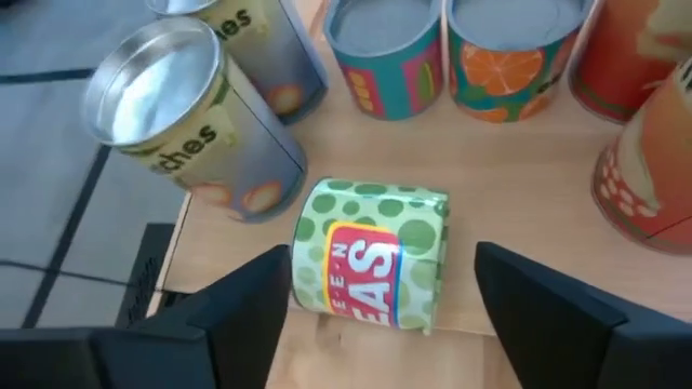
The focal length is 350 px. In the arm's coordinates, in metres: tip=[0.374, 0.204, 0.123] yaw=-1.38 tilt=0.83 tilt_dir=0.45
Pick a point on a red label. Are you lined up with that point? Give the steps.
Red label: pixel (371, 256)
Where the gripper would land if lowered straight down: (396, 279)
Offset right in the image ≈ -0.008 m
Offset up in the image ≈ 0.009 m
Image right, in the arm's axes = (cos(yaw), sin(yaw)) = (cos(-1.38), sin(-1.38)) = (0.190, -0.982)
Image up, in the arm's axes = (-sin(yaw), cos(yaw)) = (0.982, 0.190)
Move = offset right × image right + offset up × image up = -0.008 × (0.190, -0.982) + 0.009 × (0.982, 0.190) = (0.007, 0.010) m
Target = tip + move = (0.374, 0.204) + (0.007, 0.010) = (0.381, 0.214) m
Distance to move = √(0.007² + 0.010²) = 0.012 m
Lined up (within 0.02 m)? 0.012 < 0.02, so yes
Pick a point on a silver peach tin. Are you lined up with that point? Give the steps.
Silver peach tin: pixel (188, 119)
Where the gripper would land if lowered straight down: (396, 279)
Offset right in the image ≈ -0.072 m
Offset up in the image ≈ 0.057 m
Image right, in the arm's axes = (cos(yaw), sin(yaw)) = (cos(-1.38), sin(-1.38)) = (0.190, -0.982)
Image up, in the arm's axes = (-sin(yaw), cos(yaw)) = (0.982, 0.190)
Move = offset right × image right + offset up × image up = -0.072 × (0.190, -0.982) + 0.057 × (0.982, 0.190) = (0.042, 0.082) m
Target = tip + move = (0.374, 0.204) + (0.042, 0.082) = (0.416, 0.286) m
Distance to move = √(0.042² + 0.082²) = 0.092 m
Lined up (within 0.02 m)? 0.092 ≥ 0.02, so no
